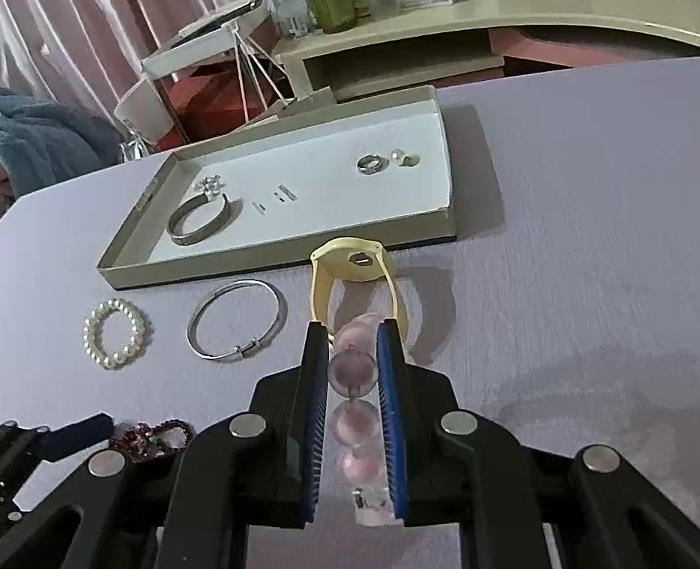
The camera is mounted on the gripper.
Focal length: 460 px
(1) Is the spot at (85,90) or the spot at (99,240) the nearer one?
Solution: The spot at (99,240).
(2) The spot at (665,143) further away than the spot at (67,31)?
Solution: No.
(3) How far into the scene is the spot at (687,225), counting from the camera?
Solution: 23.6 cm.
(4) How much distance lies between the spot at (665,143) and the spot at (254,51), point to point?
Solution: 65.6 cm.
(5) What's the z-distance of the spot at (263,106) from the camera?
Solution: 78.9 cm.
